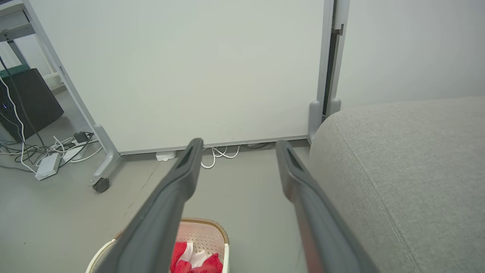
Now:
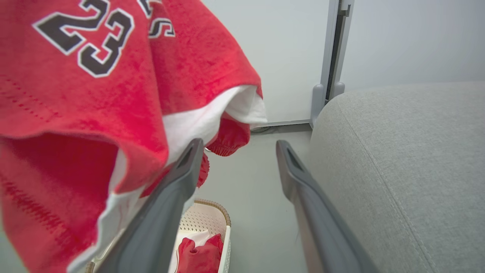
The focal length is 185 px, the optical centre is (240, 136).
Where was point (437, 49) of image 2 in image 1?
[430, 64]
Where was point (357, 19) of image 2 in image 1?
[352, 35]
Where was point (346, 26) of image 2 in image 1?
[340, 45]
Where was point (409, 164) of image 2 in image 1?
[410, 188]
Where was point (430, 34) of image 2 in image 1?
[423, 51]
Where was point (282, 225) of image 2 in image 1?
[281, 247]
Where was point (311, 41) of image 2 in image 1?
[306, 59]
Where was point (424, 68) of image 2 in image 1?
[419, 83]
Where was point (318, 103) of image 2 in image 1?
[315, 118]
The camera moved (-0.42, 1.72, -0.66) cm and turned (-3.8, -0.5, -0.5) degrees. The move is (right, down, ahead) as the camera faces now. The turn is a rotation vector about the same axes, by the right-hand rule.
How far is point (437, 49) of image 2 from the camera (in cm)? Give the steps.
Same point in image 1: (430, 64)
Lens distortion: too large to triangulate
Depth ~ 60.6 cm
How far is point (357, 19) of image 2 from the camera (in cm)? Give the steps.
Same point in image 1: (352, 35)
Lens distortion: too large to triangulate
Depth ~ 57.9 cm
